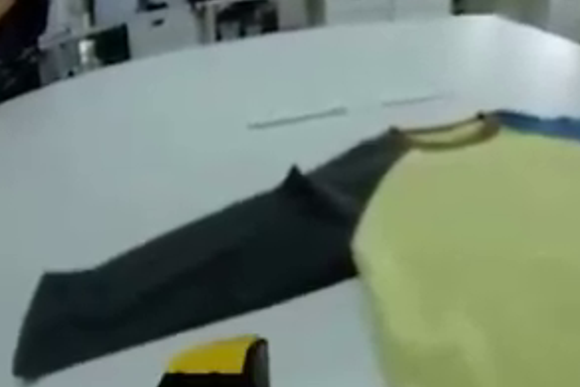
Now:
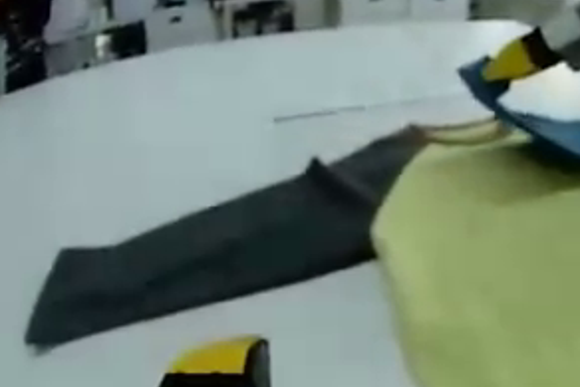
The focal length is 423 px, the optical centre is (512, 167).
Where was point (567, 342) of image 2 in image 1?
[556, 357]
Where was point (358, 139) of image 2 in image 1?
[338, 146]
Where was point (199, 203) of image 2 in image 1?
[179, 218]
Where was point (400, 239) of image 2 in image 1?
[382, 252]
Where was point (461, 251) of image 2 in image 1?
[445, 262]
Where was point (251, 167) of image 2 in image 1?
[230, 178]
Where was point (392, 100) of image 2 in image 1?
[373, 102]
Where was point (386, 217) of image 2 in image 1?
[367, 229]
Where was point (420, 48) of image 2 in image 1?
[402, 46]
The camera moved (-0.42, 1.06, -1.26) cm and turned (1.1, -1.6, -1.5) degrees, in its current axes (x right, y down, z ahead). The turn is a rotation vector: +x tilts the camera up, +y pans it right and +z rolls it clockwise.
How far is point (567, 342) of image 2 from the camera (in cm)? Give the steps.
In image 1: (556, 357)
Lens distortion: too large to triangulate
Estimated depth ~ 23.8 cm
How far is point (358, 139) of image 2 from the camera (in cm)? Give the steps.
In image 1: (338, 146)
Lens distortion: too large to triangulate
Estimated depth ~ 45.0 cm
